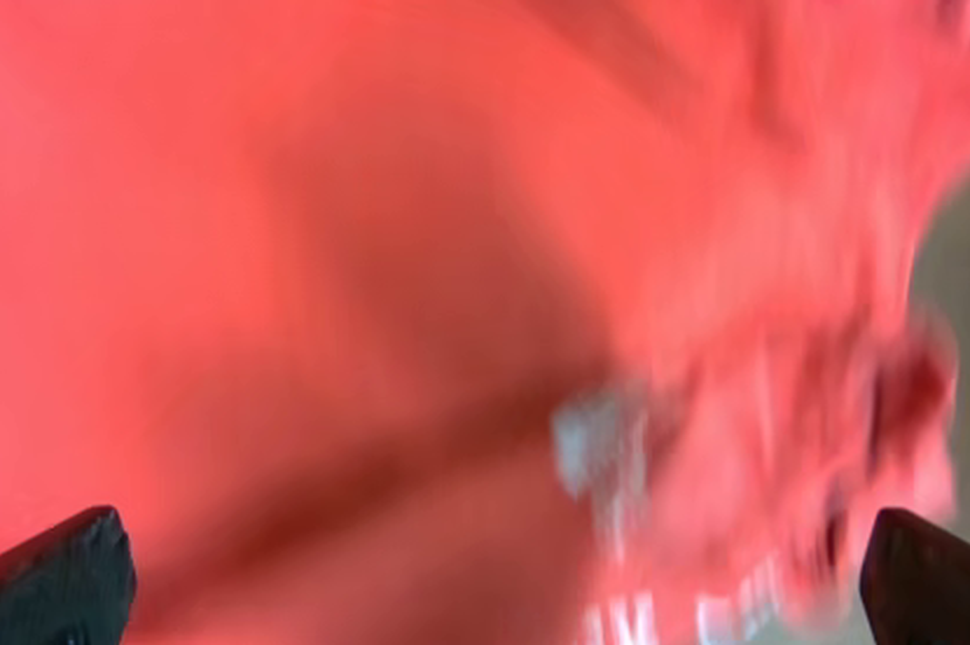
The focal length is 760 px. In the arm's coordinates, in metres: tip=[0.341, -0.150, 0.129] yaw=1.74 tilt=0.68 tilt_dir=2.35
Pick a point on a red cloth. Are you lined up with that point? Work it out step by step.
Red cloth: at (302, 160)
Where the gripper would land if it went straight down: (220, 358)
Offset right in the image ≈ 0.024 m
Offset up in the image ≈ 0.056 m
Image right, in the arm's axes = (cos(yaw), sin(yaw)) = (cos(1.74), sin(1.74)) = (-0.168, 0.986)
Image up, in the arm's axes = (-sin(yaw), cos(yaw)) = (-0.986, -0.168)
Move = offset right × image right + offset up × image up = 0.024 × (-0.168, 0.986) + 0.056 × (-0.986, -0.168) = (-0.059, 0.014) m
New position = tip + move = (0.341, -0.150) + (-0.059, 0.014) = (0.282, -0.136) m
Length of the move = √((-0.059)² + 0.014²) = 0.061 m
Lined up (within 0.02 m)? 0.061 ≥ 0.02, so no
